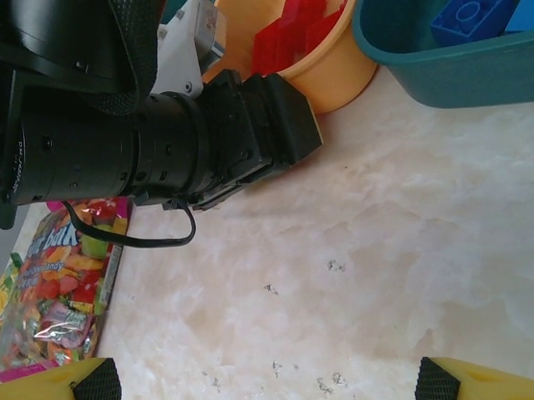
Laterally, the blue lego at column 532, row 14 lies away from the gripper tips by 5.3 inches right.
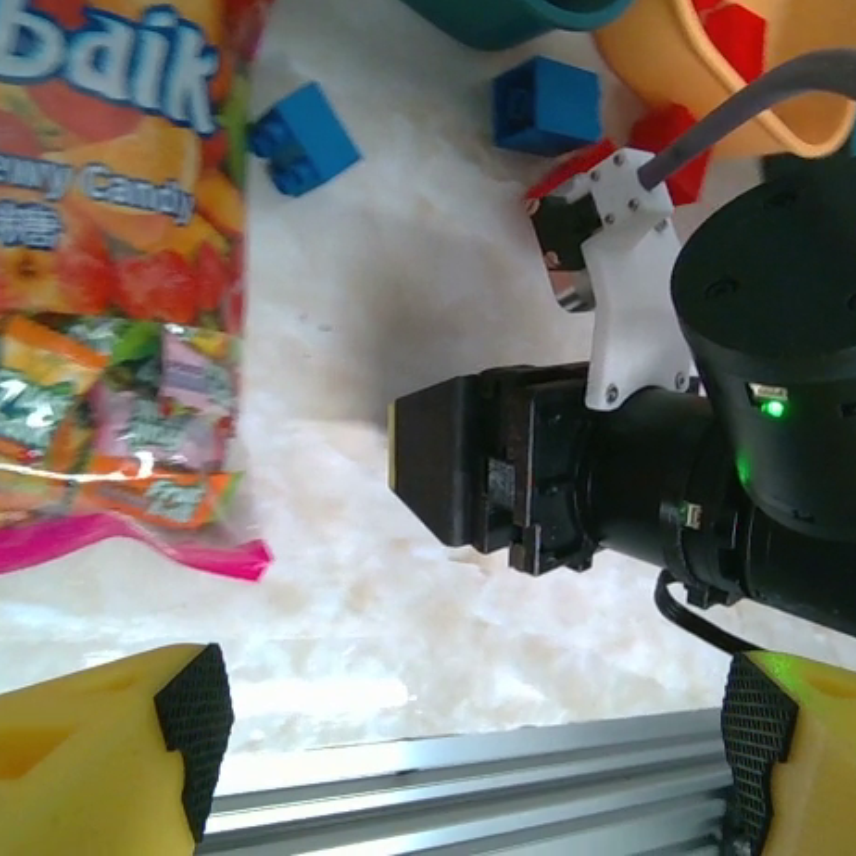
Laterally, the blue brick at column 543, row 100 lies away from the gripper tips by 1.1 inches right.
